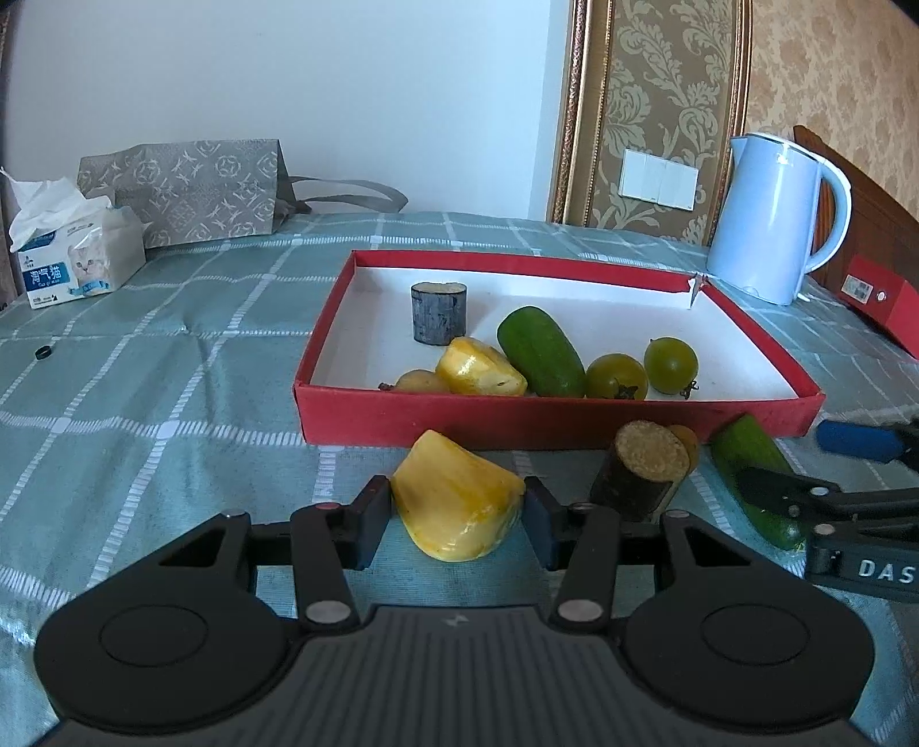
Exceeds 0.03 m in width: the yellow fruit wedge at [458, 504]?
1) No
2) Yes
2) Yes
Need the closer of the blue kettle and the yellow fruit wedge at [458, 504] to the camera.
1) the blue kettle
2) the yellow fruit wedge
2) the yellow fruit wedge
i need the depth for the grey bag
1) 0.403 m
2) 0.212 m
1) 0.403 m
